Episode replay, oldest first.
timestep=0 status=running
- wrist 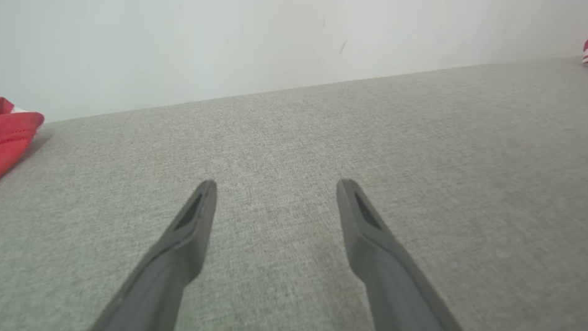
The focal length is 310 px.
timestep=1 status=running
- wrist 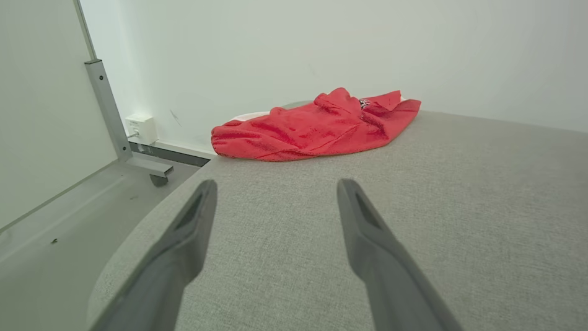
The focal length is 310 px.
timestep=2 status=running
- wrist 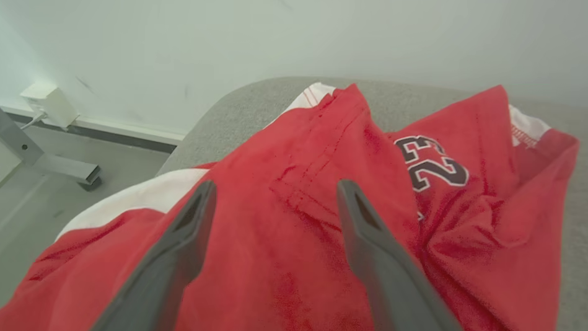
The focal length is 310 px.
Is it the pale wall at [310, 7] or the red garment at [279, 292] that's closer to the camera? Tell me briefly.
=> Going with the red garment.
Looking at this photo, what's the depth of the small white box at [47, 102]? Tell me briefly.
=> Around 618 mm.
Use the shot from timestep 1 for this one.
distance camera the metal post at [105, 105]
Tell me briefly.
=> I'd say 816 mm.
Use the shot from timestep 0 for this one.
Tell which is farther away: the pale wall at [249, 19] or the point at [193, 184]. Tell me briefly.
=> The pale wall at [249, 19], by depth.
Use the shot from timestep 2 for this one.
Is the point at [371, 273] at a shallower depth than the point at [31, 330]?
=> yes
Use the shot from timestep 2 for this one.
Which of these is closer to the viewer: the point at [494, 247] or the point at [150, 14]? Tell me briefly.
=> The point at [494, 247].
